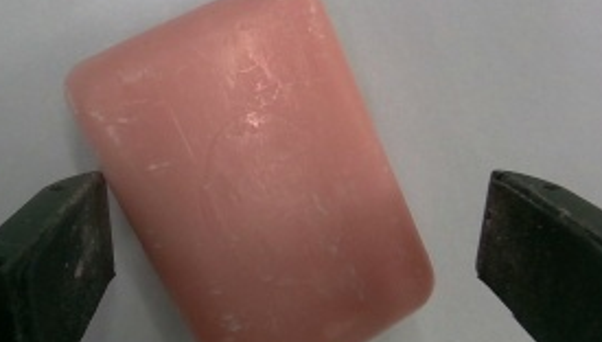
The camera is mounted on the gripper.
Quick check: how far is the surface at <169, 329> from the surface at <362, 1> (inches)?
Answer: Approximately 3.7 inches.
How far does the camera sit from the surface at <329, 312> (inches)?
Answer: Approximately 3.7 inches.
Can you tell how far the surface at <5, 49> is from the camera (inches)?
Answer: Approximately 3.9 inches.
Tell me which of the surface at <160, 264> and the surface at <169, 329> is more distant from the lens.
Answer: The surface at <169, 329>.
